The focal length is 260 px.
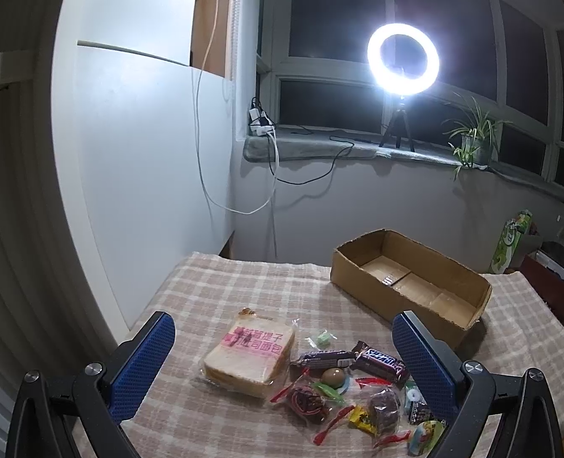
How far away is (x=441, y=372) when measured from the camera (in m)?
0.060

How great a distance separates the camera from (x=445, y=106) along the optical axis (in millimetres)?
1290

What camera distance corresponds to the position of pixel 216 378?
0.806 ft

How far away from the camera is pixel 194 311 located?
0.369 metres

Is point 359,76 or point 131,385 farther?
point 359,76

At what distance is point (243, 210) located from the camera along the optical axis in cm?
90.5

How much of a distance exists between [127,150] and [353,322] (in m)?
0.416

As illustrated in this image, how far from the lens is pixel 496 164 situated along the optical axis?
32.11 inches

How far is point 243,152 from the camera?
80.8cm

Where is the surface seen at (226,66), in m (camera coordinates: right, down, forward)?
(-0.173, -0.509, 0.682)

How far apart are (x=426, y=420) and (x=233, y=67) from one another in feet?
3.084

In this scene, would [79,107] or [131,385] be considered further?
[79,107]

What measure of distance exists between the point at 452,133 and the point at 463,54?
1023mm

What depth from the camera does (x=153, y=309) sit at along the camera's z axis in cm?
36.2

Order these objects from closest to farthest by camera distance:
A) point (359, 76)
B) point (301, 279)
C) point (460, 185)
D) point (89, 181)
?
point (89, 181) → point (301, 279) → point (460, 185) → point (359, 76)

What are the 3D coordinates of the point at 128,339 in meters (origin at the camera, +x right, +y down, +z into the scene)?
(-0.223, 0.157, 0.302)

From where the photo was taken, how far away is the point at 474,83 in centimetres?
117.5

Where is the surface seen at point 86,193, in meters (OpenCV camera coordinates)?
(-0.229, -0.044, 0.239)

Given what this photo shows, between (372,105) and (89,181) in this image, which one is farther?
(372,105)

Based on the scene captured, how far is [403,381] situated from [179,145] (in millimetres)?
542

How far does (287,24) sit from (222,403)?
172.7cm

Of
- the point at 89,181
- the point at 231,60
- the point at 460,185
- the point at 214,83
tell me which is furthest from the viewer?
the point at 460,185

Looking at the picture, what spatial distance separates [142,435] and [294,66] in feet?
5.436
